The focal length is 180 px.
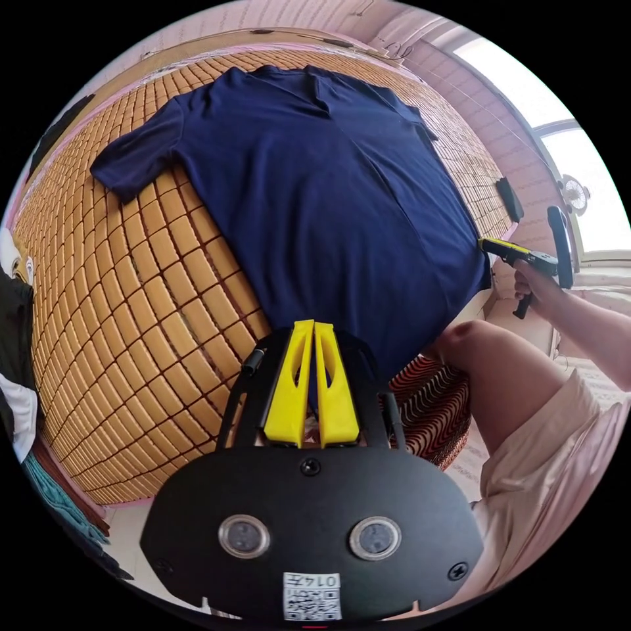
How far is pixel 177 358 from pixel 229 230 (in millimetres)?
124

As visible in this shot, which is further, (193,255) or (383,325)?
(383,325)

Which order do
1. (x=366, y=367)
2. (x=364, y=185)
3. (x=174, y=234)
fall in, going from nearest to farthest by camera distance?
(x=366, y=367), (x=174, y=234), (x=364, y=185)

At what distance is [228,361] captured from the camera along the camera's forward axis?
5.98 inches

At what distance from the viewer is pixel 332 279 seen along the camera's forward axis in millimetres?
178

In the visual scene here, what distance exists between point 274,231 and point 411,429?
343mm

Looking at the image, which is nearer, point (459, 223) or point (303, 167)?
point (303, 167)

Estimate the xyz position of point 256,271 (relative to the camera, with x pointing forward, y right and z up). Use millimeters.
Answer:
(156, -55, 45)

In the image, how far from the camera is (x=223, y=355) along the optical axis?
151 millimetres

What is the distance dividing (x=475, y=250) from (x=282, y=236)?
0.360 m

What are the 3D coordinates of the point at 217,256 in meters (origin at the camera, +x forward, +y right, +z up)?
(0.146, -0.090, 0.059)

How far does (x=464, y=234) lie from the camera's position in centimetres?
25.0

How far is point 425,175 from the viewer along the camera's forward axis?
22.0 cm

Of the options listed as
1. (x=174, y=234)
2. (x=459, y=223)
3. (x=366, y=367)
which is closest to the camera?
(x=366, y=367)

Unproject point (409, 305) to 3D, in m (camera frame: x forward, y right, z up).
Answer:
(0.209, 0.111, 0.020)

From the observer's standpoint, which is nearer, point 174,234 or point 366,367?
point 366,367

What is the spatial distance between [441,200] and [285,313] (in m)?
0.315

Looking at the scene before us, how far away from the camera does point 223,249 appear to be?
0.483ft

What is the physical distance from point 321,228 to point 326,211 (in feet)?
0.071

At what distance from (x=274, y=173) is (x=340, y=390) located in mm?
207

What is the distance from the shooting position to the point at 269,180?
15.3cm

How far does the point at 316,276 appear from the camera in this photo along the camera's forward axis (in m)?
0.173

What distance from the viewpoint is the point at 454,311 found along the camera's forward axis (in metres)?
0.255
